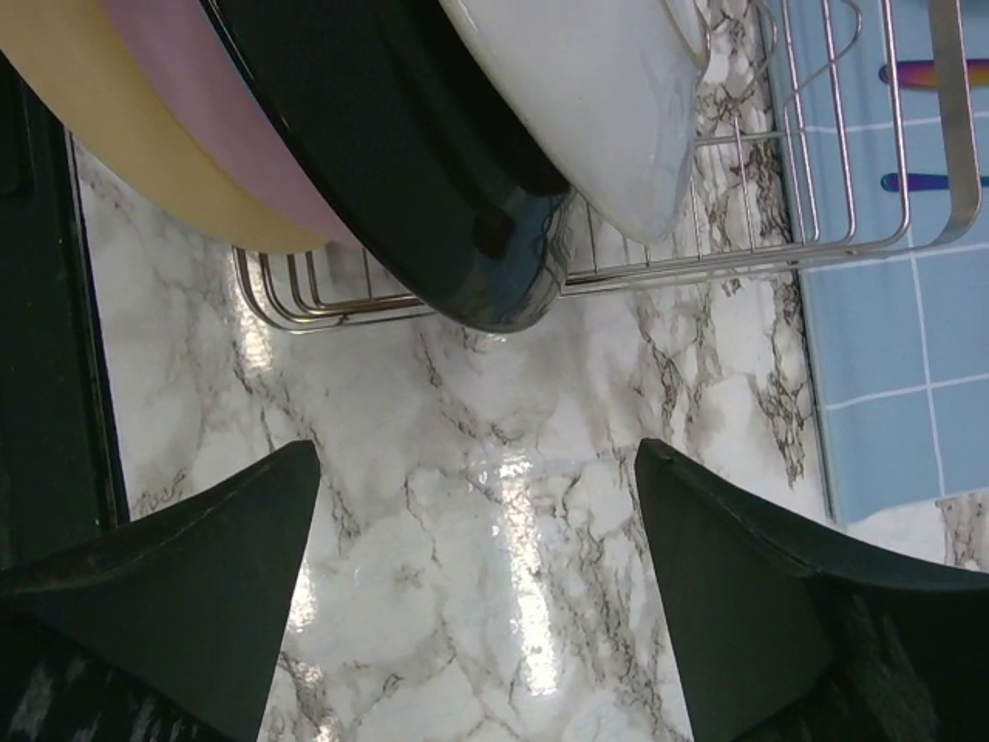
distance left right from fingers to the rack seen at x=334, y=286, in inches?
3.3 inches to the left

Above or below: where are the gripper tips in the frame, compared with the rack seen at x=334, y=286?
below

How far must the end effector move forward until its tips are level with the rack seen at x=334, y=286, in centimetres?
approximately 17.1 centimetres

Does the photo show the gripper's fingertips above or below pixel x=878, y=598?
above

